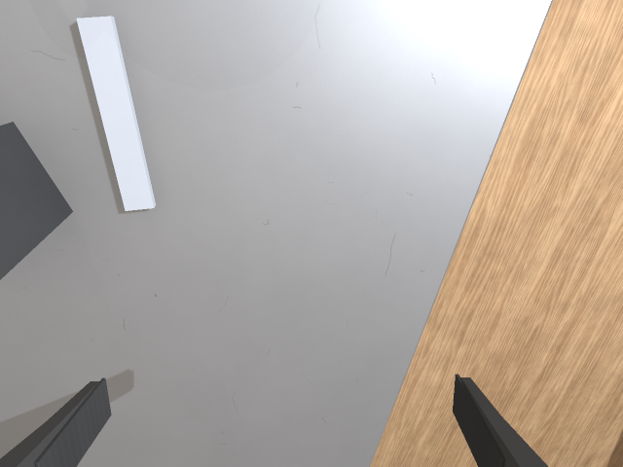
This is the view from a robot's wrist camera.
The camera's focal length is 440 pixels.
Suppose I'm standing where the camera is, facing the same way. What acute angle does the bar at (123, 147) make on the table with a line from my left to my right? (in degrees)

86°

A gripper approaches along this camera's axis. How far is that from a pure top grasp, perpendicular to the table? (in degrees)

24°

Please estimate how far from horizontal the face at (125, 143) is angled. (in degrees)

0°

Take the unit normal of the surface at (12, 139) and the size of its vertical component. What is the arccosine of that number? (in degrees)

90°

